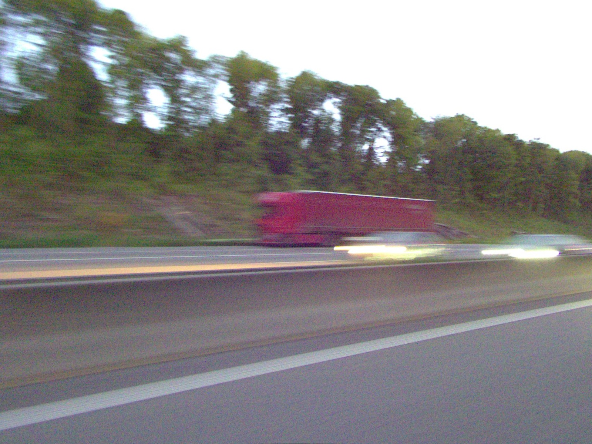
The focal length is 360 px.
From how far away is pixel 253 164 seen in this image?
55.4 meters

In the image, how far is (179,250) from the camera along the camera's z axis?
2128 centimetres

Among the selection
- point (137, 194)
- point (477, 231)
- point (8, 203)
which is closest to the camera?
point (8, 203)

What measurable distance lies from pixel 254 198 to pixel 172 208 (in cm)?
1331

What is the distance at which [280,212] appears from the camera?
26.5m

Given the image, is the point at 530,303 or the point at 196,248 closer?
the point at 530,303

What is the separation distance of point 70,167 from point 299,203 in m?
28.7

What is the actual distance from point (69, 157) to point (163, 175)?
10112 millimetres

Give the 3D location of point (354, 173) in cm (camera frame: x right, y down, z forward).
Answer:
(1138, -904, 7061)

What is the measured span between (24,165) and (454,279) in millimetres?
45573

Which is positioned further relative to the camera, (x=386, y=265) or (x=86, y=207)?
(x=86, y=207)

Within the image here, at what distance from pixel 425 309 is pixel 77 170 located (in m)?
44.0

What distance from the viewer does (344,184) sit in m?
63.2

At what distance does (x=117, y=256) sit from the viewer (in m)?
17.3

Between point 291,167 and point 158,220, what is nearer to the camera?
point 158,220

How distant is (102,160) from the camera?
4350 cm

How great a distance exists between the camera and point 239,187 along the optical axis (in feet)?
154

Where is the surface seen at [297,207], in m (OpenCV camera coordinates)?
(0.10, -1.02, 26.41)

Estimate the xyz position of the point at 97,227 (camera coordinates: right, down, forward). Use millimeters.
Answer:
(-17887, 474, 33117)

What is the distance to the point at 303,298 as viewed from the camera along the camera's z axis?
4.90 m

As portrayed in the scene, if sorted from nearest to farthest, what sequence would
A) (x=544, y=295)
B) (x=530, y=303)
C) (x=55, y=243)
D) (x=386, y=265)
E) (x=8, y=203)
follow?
(x=386, y=265) → (x=530, y=303) → (x=544, y=295) → (x=55, y=243) → (x=8, y=203)

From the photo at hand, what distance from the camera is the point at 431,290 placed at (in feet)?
20.1

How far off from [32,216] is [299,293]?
3651 centimetres
